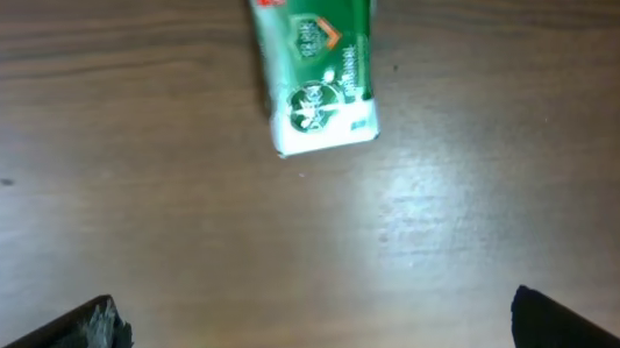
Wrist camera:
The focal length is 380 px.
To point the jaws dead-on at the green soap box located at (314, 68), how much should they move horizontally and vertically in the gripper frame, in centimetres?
0.6 to the right, 4.5 up
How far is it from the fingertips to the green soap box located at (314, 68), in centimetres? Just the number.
11.7
